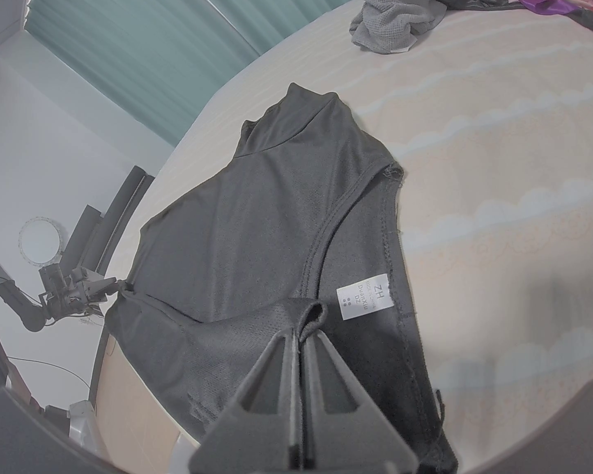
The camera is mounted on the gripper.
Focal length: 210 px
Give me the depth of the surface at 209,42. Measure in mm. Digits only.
1166
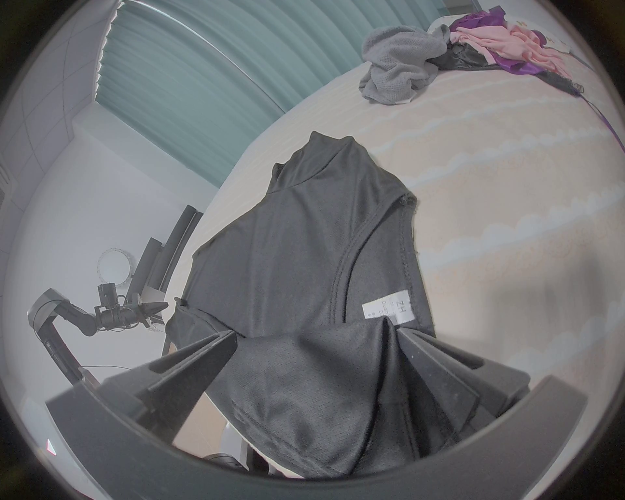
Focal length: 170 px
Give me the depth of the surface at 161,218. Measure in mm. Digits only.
1784
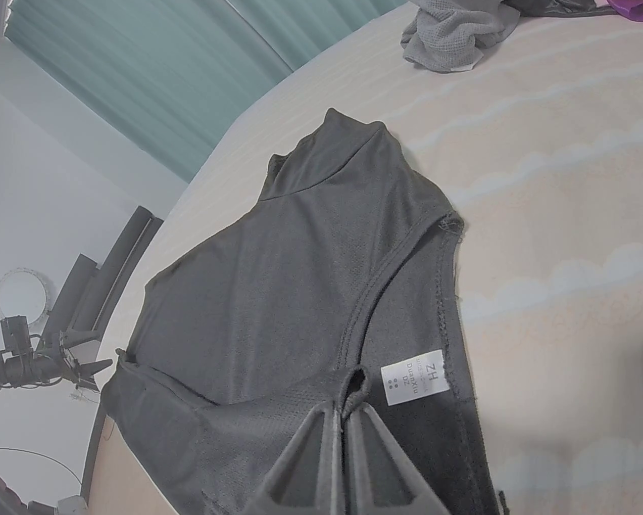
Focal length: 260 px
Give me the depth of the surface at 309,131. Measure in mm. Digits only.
394
